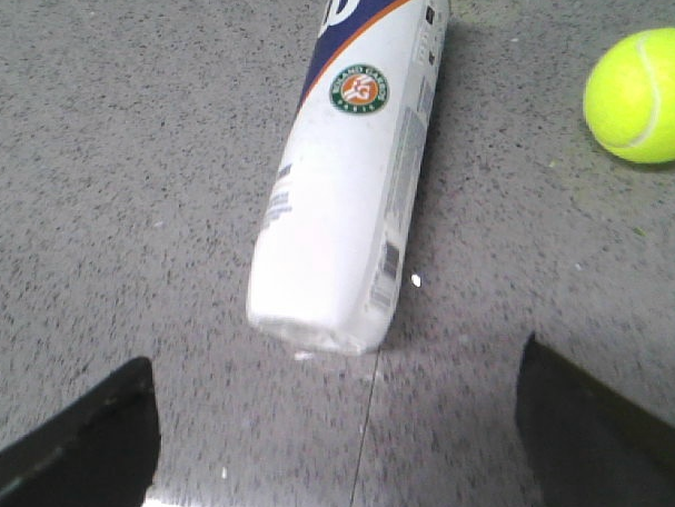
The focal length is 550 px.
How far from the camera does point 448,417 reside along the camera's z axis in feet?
0.902

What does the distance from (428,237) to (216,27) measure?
0.762 feet

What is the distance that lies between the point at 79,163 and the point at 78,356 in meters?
0.136

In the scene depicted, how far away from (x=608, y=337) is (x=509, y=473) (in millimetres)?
83

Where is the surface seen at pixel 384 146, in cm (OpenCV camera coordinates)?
(2.3, -5.2, 26.5)

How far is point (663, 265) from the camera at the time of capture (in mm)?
287

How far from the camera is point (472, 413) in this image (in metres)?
0.274

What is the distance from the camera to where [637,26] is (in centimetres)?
34.7

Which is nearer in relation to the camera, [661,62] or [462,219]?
[661,62]

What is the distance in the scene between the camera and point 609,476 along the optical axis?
84mm

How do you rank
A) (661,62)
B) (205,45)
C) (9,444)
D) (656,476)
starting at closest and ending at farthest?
(656,476) < (661,62) < (9,444) < (205,45)

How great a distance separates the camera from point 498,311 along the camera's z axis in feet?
0.955

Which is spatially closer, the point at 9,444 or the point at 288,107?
the point at 9,444

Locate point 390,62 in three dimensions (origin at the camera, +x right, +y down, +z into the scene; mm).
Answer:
(27, -97, 279)

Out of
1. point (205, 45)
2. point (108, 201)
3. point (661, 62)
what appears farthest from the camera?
point (205, 45)

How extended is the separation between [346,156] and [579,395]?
184mm

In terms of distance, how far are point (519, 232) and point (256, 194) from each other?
0.520 feet

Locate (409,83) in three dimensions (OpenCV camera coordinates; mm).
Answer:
(37, -88, 282)

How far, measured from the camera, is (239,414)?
0.955ft

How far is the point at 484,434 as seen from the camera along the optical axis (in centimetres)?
27.0

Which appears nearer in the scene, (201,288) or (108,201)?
(201,288)

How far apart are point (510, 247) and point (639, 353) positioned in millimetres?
79

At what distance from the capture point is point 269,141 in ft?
1.169
